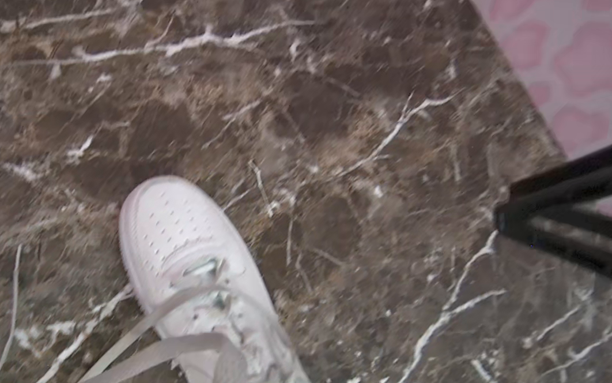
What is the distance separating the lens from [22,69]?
308 millimetres

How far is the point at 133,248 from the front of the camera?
0.27 metres

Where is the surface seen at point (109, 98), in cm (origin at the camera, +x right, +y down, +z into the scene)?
(-18.2, -8.0, 33.7)

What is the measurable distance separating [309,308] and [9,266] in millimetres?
260

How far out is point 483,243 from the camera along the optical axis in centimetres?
49.3

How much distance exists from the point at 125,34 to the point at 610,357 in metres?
0.65

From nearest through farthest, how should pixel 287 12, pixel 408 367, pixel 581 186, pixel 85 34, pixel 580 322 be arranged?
1. pixel 581 186
2. pixel 85 34
3. pixel 408 367
4. pixel 287 12
5. pixel 580 322

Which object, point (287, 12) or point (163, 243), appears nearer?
point (163, 243)

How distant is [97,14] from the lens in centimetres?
35.5

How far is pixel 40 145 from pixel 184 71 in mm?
152

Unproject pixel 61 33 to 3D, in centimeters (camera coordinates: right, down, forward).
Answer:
(-22.7, -13.8, 33.3)

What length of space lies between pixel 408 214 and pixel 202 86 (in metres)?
0.26

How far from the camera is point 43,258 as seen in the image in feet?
0.90

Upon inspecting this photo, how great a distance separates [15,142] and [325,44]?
0.34 meters

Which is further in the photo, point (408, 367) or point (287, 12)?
point (287, 12)

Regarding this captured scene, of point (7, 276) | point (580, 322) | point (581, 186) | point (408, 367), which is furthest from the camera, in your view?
point (580, 322)

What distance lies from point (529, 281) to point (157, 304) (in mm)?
437

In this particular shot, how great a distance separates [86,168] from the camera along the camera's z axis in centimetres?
30.9

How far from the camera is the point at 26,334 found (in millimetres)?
253

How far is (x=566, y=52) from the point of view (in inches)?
24.54

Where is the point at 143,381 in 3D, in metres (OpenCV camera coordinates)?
(-0.131, 0.143, 0.283)

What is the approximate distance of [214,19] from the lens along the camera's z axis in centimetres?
41.3

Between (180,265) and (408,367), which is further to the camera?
(408,367)
